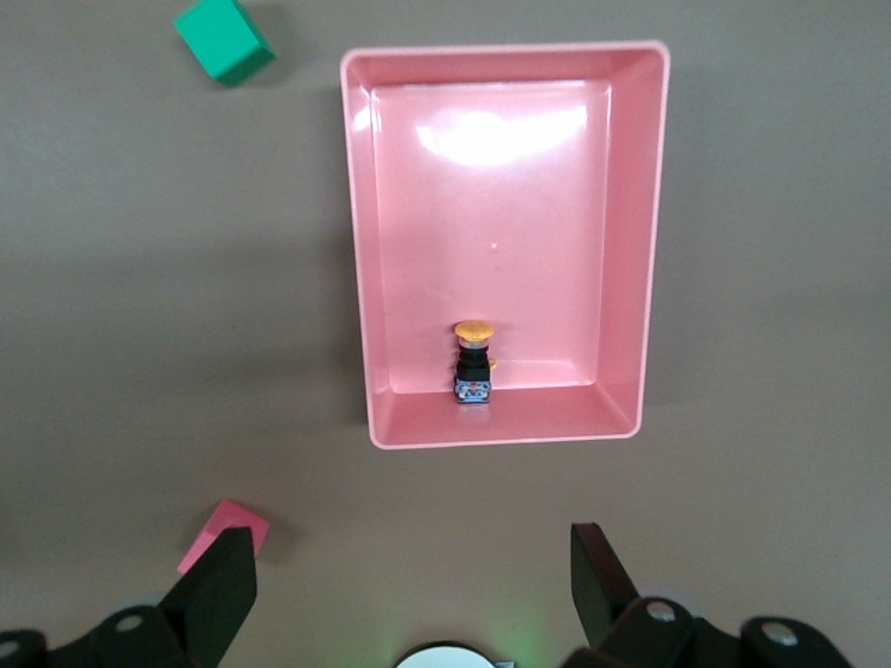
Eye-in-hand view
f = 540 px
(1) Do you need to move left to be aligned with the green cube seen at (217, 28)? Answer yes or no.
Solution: yes
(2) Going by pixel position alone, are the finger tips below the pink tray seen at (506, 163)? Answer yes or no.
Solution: yes
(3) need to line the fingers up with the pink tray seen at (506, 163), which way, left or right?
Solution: right
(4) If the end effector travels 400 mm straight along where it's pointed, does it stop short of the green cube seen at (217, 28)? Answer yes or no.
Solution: no
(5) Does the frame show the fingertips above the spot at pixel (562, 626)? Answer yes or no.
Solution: yes
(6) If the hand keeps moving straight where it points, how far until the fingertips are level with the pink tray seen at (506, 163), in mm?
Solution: 359
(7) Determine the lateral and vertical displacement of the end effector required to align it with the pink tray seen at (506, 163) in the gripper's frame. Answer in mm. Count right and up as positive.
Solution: [68, 180]
